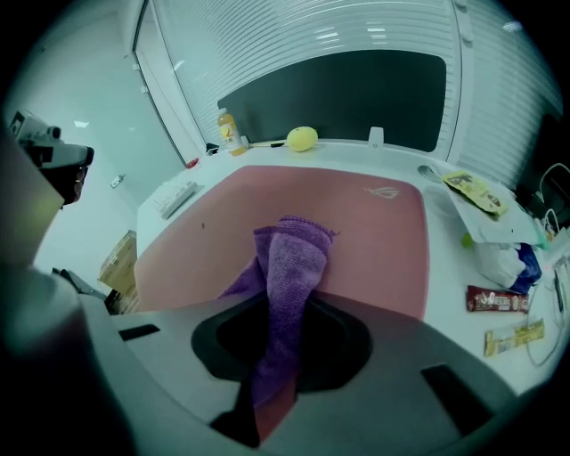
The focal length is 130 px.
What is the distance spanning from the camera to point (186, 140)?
124.2 centimetres

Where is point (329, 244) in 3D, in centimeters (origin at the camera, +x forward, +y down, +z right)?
(10.5, 1.5, 3.5)

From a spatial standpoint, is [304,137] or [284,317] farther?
[304,137]

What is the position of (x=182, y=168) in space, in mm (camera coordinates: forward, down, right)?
(1383, -723, -1321)

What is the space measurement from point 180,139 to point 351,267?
2.01 m

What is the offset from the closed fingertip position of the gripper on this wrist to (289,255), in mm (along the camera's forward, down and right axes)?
(-11, -32, 9)

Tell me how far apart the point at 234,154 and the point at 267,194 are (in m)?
0.41

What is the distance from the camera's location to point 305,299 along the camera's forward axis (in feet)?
0.27

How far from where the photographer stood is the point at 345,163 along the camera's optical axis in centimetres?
26.3

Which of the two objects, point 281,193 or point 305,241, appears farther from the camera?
point 281,193

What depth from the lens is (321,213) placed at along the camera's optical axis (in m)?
0.18

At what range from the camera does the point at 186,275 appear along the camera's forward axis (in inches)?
6.08

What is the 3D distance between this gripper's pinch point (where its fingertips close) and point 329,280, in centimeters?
4.7

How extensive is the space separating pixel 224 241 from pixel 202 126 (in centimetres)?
92.4

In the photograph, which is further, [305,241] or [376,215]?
[376,215]

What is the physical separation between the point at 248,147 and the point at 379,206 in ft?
1.94

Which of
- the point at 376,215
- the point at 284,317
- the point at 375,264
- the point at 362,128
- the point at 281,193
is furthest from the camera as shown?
the point at 362,128

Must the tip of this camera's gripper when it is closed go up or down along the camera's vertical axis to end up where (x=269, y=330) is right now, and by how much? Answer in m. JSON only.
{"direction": "down", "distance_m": 0.022}

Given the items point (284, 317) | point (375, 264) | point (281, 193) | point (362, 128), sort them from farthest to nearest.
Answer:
point (362, 128), point (281, 193), point (375, 264), point (284, 317)

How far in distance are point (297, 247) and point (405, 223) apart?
14.4 cm

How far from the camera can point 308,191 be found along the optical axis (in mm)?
216

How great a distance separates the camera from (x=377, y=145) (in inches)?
11.43

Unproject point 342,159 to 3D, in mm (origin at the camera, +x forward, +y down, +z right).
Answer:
(277, -150, 127)

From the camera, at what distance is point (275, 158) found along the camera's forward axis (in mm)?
373

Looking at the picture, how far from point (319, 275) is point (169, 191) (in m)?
0.49

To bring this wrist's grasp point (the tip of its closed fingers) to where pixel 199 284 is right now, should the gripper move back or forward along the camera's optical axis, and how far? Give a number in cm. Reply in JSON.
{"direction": "forward", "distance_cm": 3.5}

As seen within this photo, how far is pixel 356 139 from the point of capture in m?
0.32
